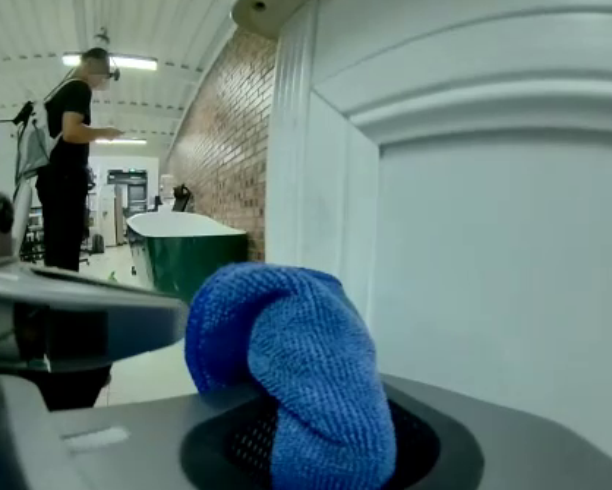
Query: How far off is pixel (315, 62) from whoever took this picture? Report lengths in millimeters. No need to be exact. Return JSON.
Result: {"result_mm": 123}
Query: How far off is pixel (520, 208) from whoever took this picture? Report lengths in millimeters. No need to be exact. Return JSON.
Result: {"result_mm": 53}
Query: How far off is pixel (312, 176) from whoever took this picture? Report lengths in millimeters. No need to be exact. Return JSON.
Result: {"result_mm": 127}
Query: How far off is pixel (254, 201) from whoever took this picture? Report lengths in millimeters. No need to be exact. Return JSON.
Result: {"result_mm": 1265}
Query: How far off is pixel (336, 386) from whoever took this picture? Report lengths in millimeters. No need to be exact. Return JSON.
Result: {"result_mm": 54}
